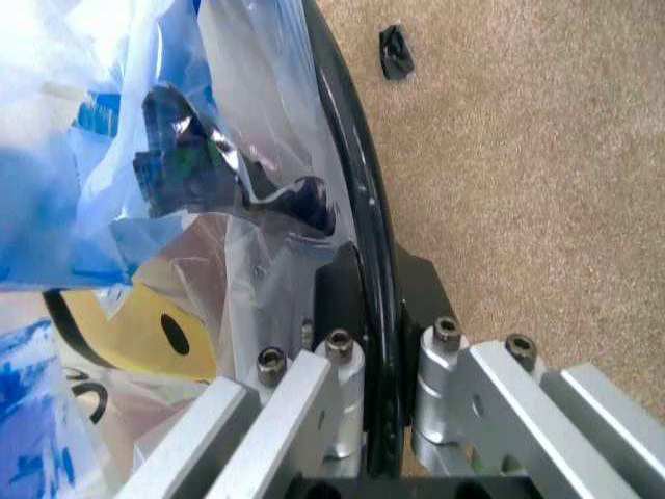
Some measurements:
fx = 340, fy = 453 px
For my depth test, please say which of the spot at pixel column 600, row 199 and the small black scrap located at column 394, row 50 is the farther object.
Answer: the small black scrap located at column 394, row 50
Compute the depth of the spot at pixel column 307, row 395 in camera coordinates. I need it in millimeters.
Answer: approximately 71 mm
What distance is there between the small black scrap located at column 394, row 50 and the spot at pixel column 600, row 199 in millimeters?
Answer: approximately 247 mm
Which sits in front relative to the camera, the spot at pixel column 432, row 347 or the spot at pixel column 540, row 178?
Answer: the spot at pixel column 432, row 347
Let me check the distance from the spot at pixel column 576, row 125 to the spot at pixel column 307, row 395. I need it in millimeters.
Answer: approximately 389 mm
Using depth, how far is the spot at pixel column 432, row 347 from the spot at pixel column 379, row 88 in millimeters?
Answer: approximately 369 mm
